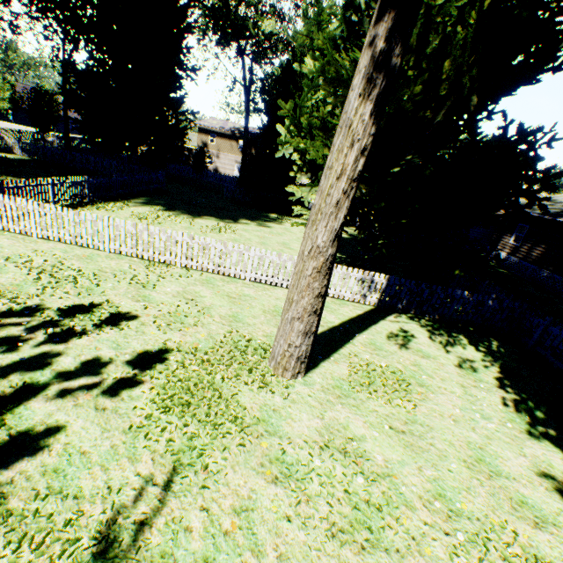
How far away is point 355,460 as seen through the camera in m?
4.58

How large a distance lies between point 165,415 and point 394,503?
373 centimetres

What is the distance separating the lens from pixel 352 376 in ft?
21.5

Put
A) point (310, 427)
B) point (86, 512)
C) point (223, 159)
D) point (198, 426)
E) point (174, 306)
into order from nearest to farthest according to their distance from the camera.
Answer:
1. point (86, 512)
2. point (198, 426)
3. point (310, 427)
4. point (174, 306)
5. point (223, 159)

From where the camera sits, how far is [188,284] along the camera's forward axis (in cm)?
905

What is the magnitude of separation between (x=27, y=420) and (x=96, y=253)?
6.91m

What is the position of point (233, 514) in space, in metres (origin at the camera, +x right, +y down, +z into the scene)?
(-0.61, 2.95, 3.56)

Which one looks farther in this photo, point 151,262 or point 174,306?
point 151,262

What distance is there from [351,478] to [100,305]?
21.9 ft

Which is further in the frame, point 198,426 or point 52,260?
point 52,260

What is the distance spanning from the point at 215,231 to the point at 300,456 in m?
12.7

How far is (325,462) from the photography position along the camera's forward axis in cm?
445

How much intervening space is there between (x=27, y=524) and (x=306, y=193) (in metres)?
11.4

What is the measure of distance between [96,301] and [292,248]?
1006 centimetres

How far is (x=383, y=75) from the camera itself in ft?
13.3

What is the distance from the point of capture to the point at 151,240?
9703 mm

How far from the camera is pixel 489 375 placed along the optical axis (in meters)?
7.79

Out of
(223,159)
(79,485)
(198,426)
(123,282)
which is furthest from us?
(223,159)

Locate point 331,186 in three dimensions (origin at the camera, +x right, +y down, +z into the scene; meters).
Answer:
(0.82, -1.57, 4.66)

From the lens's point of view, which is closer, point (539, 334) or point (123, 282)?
point (123, 282)

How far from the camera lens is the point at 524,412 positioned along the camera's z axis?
21.7 ft

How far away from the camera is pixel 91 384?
4.89 meters

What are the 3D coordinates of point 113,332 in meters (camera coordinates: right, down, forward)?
(-3.70, 1.14, 6.22)
